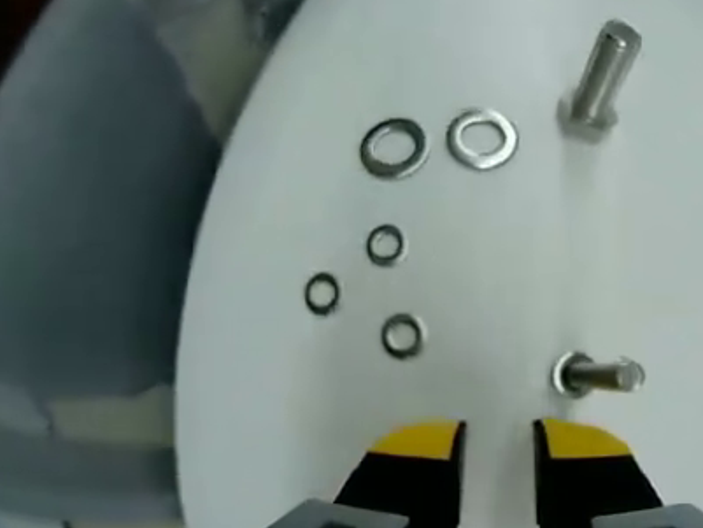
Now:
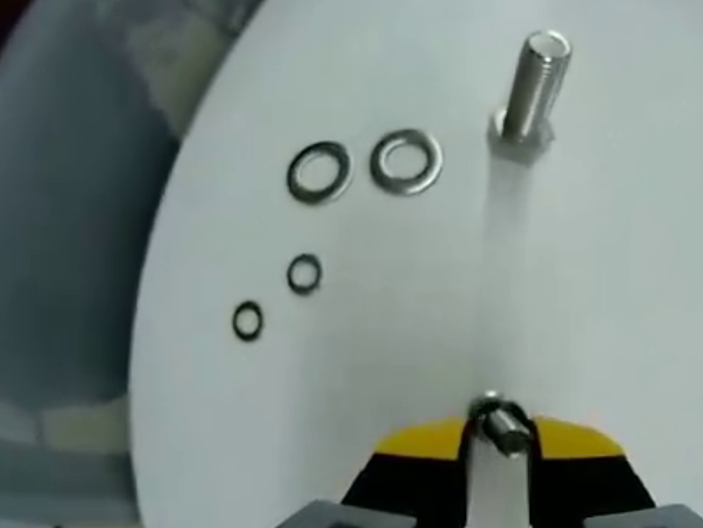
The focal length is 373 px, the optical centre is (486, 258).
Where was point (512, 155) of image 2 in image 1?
[582, 135]
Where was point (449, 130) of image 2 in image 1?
[520, 110]
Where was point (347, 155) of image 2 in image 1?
[422, 131]
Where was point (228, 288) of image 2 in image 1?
[302, 260]
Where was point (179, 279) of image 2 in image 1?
[240, 255]
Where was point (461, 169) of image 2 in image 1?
[534, 147]
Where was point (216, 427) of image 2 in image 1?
[281, 406]
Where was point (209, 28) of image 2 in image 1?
[253, 15]
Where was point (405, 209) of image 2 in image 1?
[482, 185]
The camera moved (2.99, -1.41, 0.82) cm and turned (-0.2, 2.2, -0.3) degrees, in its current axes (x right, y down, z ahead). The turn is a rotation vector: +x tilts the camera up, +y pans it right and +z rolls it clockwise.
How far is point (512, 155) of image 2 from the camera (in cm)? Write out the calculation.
Match in image 1: (582, 135)
Lens distortion: too large to triangulate
Estimated depth ≈ 18.0 cm
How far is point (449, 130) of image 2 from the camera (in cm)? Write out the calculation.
Match in image 1: (520, 110)
Lens distortion: too large to triangulate
Estimated depth ≈ 18.2 cm
